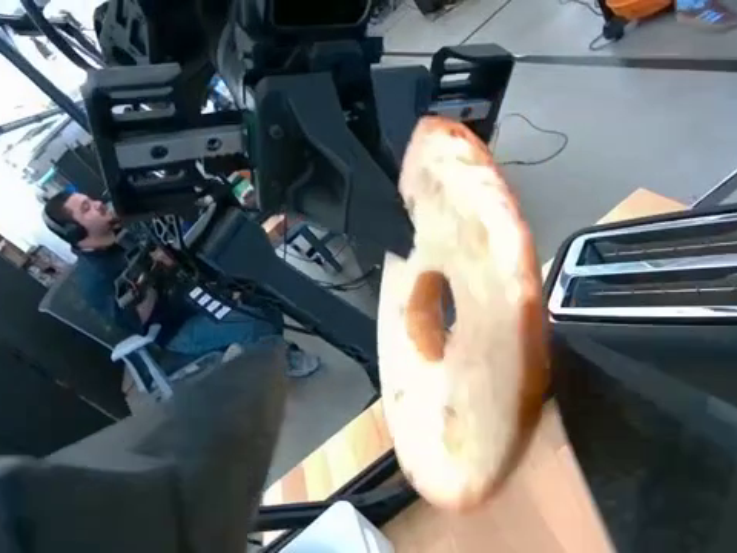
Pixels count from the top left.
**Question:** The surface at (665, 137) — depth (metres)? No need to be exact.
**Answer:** roughly 2.1m

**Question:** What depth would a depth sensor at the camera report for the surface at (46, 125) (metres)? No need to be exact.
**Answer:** roughly 3.7m

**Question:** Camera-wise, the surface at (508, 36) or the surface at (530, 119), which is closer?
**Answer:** the surface at (530, 119)

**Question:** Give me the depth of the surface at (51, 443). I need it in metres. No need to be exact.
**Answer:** roughly 3.1m

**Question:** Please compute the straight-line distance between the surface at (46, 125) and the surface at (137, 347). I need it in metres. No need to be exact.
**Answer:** roughly 2.4m

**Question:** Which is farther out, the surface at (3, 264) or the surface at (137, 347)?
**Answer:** the surface at (3, 264)

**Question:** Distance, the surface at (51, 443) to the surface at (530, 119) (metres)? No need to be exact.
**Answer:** roughly 3.6m

